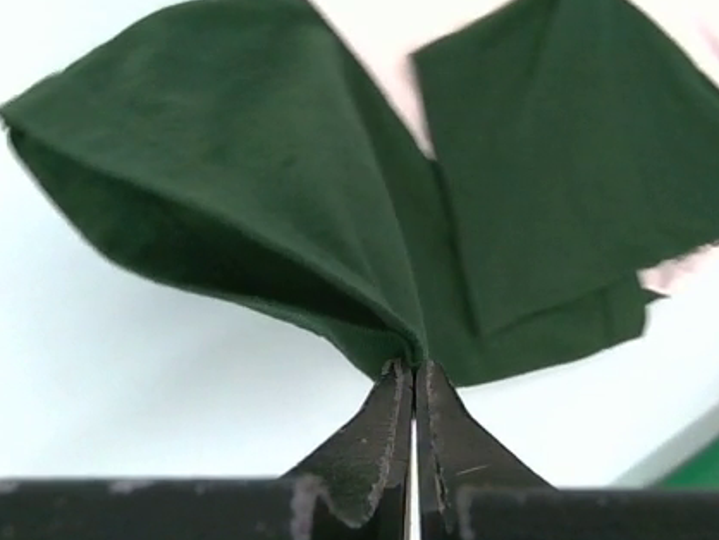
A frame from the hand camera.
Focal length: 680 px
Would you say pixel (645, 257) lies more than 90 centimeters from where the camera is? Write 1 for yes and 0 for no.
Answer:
0
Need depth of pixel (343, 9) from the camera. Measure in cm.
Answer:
36.3 centimeters
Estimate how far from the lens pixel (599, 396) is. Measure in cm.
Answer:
43.2 centimeters
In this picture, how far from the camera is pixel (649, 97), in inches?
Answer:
16.6 inches
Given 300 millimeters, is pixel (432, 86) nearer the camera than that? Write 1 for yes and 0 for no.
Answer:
0
